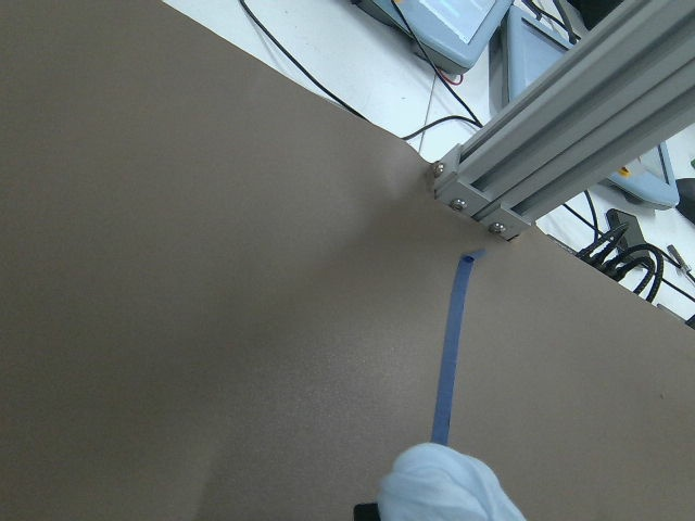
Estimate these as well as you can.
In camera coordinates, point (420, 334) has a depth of 27 centimeters.
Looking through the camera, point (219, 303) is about 22 centimeters away.
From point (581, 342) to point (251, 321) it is 23 centimeters.
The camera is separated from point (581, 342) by 33 centimeters.
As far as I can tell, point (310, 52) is 49 centimeters from the camera.
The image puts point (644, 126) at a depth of 25 centimeters.
